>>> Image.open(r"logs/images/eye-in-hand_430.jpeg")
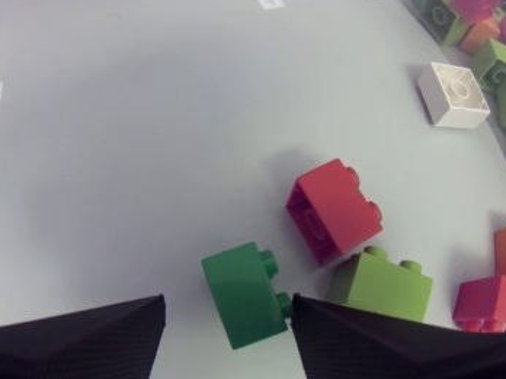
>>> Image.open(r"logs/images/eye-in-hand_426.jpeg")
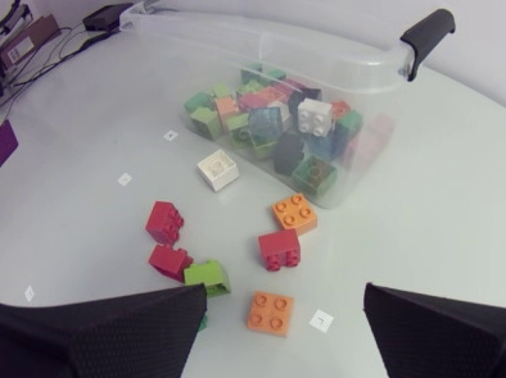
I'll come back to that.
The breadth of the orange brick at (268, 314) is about 1.3 inches.
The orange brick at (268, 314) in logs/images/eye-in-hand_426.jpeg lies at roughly 8.6 inches from the camera.
